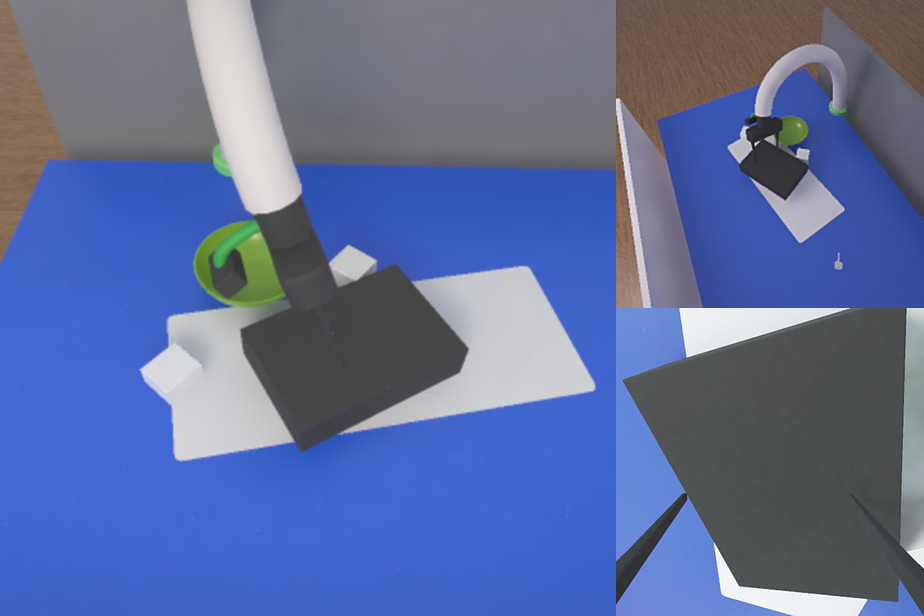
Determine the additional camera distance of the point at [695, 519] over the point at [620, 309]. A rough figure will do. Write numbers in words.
thirteen centimetres
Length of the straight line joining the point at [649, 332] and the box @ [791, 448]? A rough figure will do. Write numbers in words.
fifteen centimetres
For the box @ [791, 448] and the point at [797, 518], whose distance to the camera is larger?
the point at [797, 518]
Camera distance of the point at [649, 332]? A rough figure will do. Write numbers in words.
nineteen centimetres
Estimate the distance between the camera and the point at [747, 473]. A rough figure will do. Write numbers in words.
seventeen centimetres
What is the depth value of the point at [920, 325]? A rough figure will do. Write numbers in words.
fifteen centimetres
